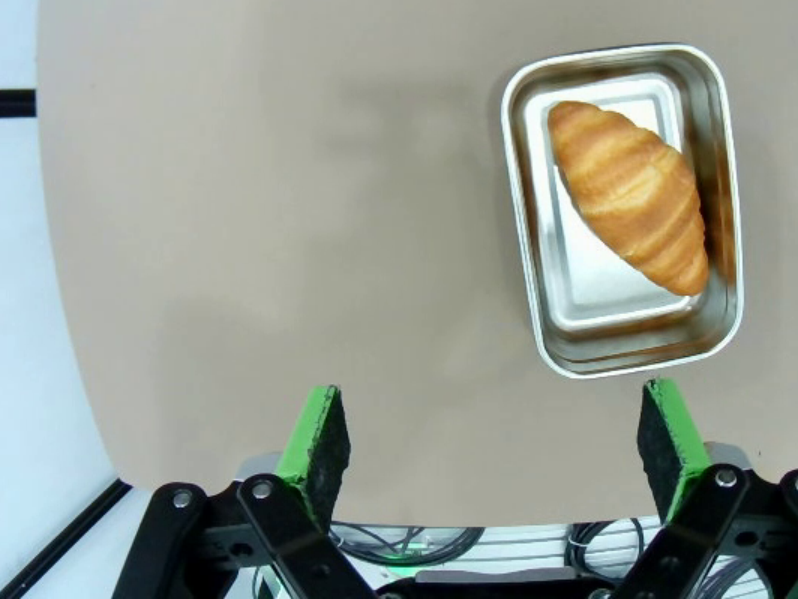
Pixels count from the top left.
Question: Estimate the actual length of the golden croissant at (630, 185). Give it in cm. Tell me briefly.
Answer: Best guess, 12.1 cm.

Question: Can I get the width of the golden croissant at (630, 185)? Give it in cm. Tell me briefly.
Answer: Maybe 6.8 cm.

